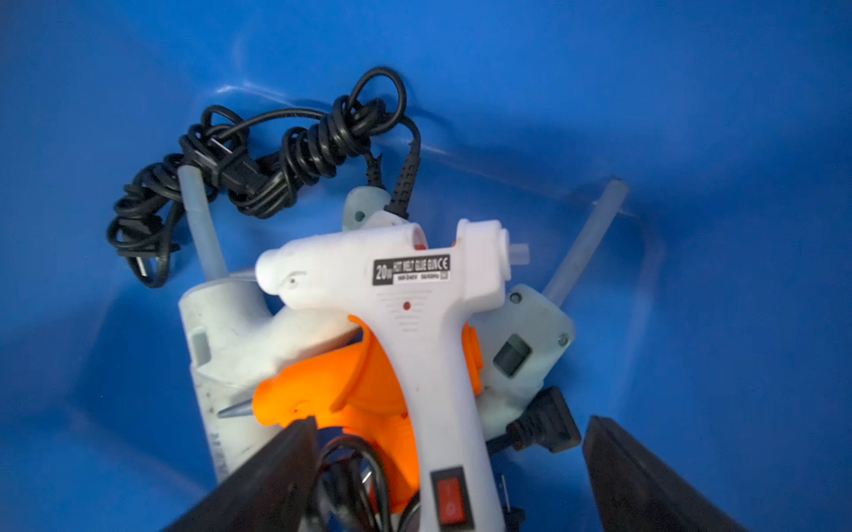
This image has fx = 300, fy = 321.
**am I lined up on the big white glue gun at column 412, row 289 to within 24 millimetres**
No

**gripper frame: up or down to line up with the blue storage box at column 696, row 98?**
up

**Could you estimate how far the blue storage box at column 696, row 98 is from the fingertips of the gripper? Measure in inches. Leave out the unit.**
5.7

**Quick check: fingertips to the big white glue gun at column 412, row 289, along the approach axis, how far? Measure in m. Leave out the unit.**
0.024

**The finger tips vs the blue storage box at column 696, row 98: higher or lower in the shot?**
Lower

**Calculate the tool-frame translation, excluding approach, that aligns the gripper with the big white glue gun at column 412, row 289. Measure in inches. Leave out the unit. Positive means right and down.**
-0.5, -1.5

